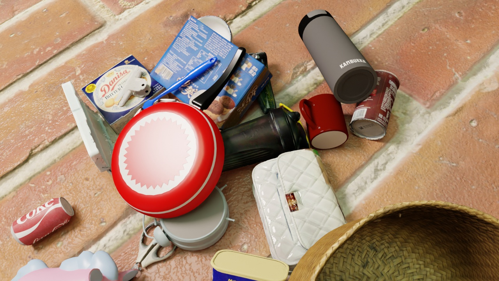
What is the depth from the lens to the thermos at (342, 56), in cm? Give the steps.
Edges: (303, 17), (366, 98)
Physical span across the line of sight: about 21.0 cm
Span in the image = sqrt((366 - 303)^2 + (98 - 17)^2) = 103 px
Focal length: about 360 px
Distance = focal length * physical span / span in the image = 360 * 21.0 / 103 = 73.4 cm
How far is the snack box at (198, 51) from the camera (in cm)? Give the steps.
Edges: (170, 45), (252, 103)
Physical span across the line of sight: about 20.9 cm
Span in the image = sqrt((252 - 170)^2 + (103 - 45)^2) = 100 px
Distance = focal length * physical span / span in the image = 360 * 20.9 / 100 = 75.2 cm
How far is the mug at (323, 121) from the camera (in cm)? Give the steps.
Edges: (316, 95), (331, 148)
Physical span across the line of sight: about 10.6 cm
Span in the image = sqrt((331 - 316)^2 + (148 - 95)^2) = 55 px
Distance = focal length * physical span / span in the image = 360 * 10.6 / 55 = 69.4 cm
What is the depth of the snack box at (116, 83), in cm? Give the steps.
Edges: (99, 114), (146, 69)
Physical span across the line of sight: about 14.8 cm
Span in the image = sqrt((146 - 99)^2 + (114 - 69)^2) = 65 px
Distance = focal length * physical span / span in the image = 360 * 14.8 / 65 = 82.0 cm
